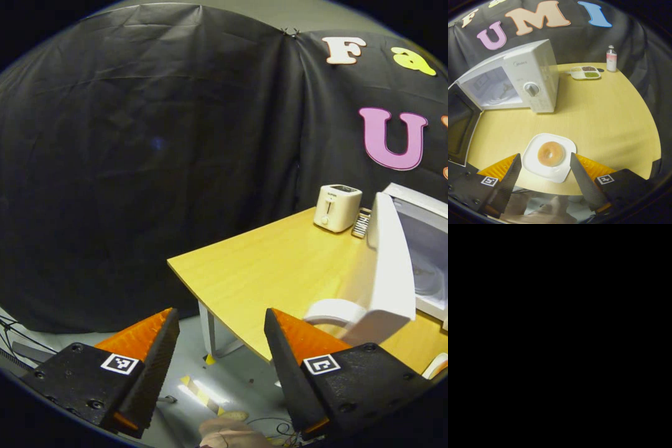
The z-distance from the camera to the open microwave at <528, 79> is 233 millimeters.
Of the plate at <532, 160> and the bench at <609, 118>, the one with the larger depth is the bench.
Measured from the camera, the farther of the spot at <548, 65> and the spot at <543, 163> is the spot at <548, 65>.
In the real scene, the plate at <532, 160> and the open microwave at <528, 79> are separated by 253 millimeters, point to point.
Comparing the spot at <542, 45> with the spot at <499, 46>, the nearer to the camera is the spot at <542, 45>.
The range from the camera to the spot at <510, 153> is 269 millimeters.
